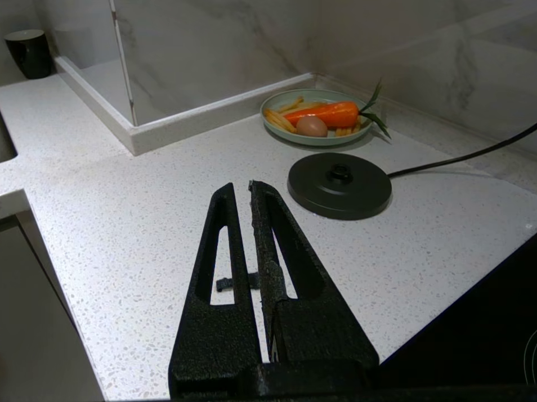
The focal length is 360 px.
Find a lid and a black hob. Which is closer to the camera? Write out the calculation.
Lid: at (339, 184), depth ≈ 49.6 cm
Black hob: at (500, 339), depth ≈ 32.8 cm
Comparison: 32.8 < 49.6
Closer to the camera: black hob
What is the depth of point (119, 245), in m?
0.448
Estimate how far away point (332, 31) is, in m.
0.691
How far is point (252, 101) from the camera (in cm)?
68.9
